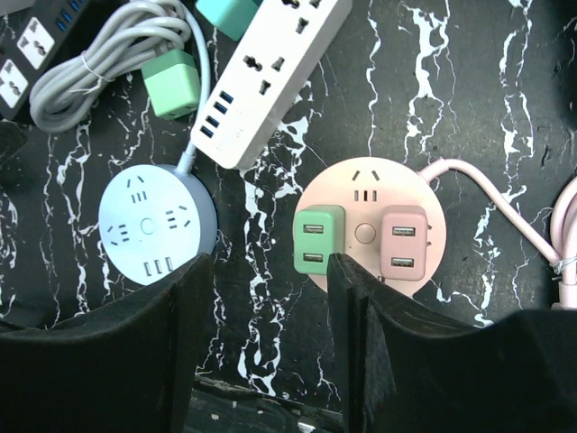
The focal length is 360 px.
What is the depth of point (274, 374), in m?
0.322
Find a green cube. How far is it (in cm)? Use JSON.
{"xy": [171, 77], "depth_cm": 28.7}
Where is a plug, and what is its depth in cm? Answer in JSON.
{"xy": [319, 225], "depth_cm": 21.5}
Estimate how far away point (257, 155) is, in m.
0.297
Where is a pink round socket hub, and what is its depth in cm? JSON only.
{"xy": [365, 185], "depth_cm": 24.8}
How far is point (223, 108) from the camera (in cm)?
27.4
